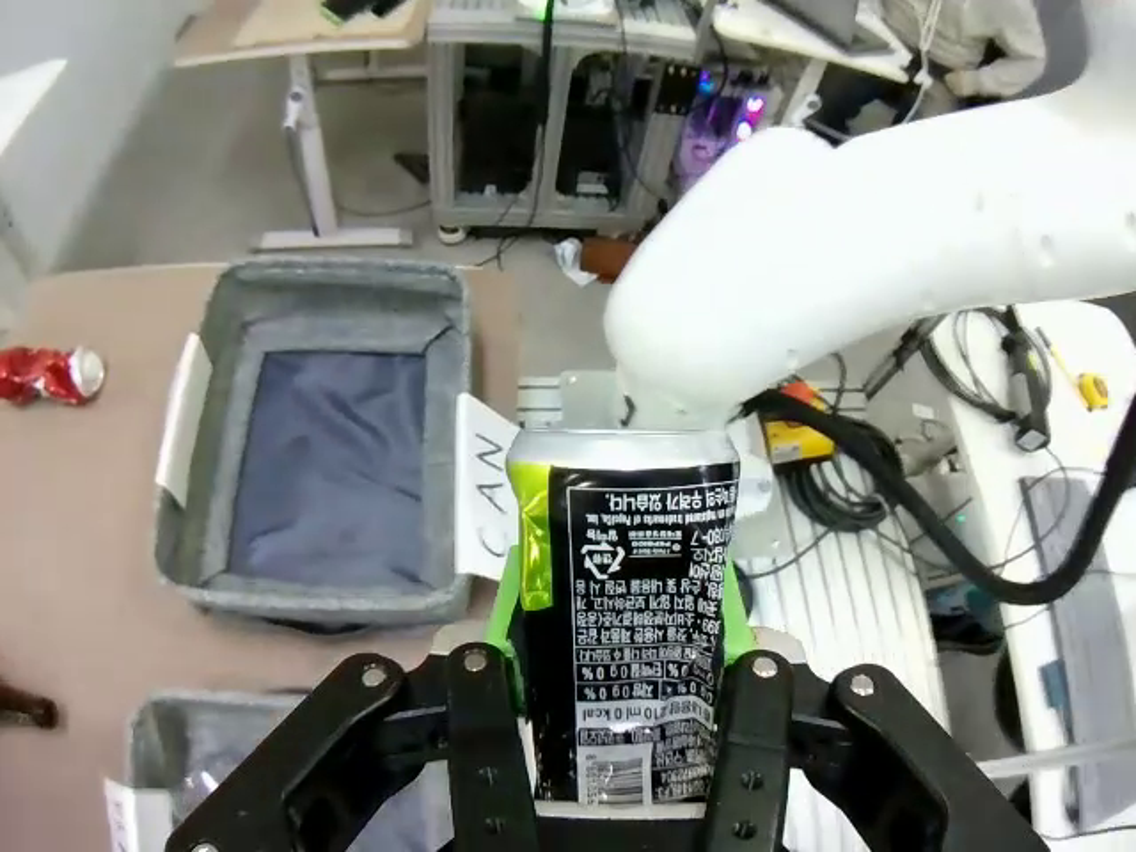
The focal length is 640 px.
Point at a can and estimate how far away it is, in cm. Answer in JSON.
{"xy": [625, 510], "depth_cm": 12.0}
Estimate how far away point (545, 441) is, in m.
0.12
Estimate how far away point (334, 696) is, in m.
0.10
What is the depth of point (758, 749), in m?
0.09
